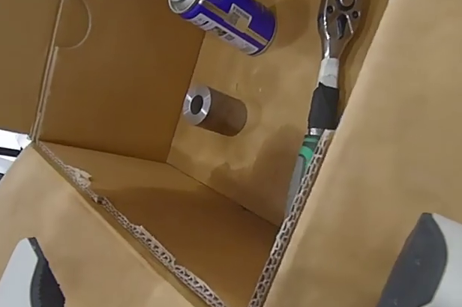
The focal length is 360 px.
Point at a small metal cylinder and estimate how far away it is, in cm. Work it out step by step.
Position in the image: (207, 108)
Edges: (185, 100), (245, 120)
Size in the image = √((245 - 185)² + (120 - 100)²) = 63 px
Actual size ≈ 6.2 cm
Distance = focal length · actual size / size in the image = 360 · 6.2 / 63 = 35.4 cm
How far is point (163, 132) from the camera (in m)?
0.433
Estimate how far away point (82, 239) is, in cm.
23.4
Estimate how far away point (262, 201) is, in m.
0.343
